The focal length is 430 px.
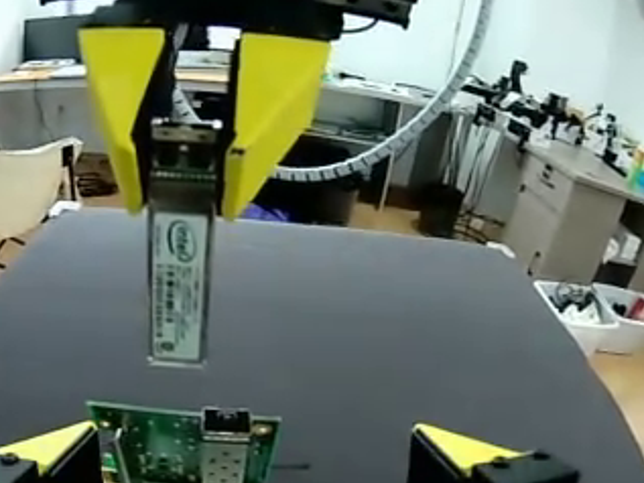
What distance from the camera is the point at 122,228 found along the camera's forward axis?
502mm

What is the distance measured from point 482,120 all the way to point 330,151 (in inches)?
36.68

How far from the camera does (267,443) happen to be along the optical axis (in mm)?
134

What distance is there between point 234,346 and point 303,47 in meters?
0.290

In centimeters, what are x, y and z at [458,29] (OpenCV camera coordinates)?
(99.2, -147.3, 262.0)

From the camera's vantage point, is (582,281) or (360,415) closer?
(360,415)

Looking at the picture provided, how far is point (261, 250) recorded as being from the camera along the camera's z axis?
51.6 centimetres

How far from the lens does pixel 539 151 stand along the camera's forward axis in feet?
5.905

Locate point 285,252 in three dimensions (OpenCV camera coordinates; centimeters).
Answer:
(-4.5, 1.4, 52.2)

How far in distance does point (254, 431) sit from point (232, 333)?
0.254 m

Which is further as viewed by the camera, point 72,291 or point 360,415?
point 72,291

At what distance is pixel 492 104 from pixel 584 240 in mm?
801

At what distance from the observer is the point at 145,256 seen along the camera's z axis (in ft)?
1.500

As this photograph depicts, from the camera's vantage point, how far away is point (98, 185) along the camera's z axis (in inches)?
96.14

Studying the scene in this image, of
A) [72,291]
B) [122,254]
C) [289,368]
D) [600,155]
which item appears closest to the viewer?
[289,368]

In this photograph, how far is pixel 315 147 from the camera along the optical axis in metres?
2.521

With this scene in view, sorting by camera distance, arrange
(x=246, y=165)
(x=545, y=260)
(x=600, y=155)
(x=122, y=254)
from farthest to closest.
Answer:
(x=600, y=155)
(x=545, y=260)
(x=122, y=254)
(x=246, y=165)

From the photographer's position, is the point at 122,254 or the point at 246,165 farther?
the point at 122,254

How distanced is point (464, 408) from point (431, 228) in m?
2.239

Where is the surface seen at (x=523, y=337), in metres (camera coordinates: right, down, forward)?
(0.240, 0.107, 0.455)

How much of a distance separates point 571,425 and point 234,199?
40.1 centimetres

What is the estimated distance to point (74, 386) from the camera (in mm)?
280

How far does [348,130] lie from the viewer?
260.3 cm
